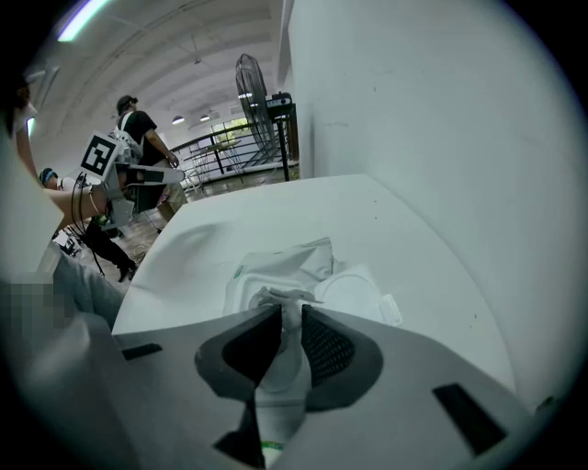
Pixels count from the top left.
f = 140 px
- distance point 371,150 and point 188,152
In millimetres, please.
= 3557
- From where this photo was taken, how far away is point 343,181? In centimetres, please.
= 35.5
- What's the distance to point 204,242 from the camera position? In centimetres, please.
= 23.1
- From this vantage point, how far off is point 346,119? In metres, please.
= 0.407
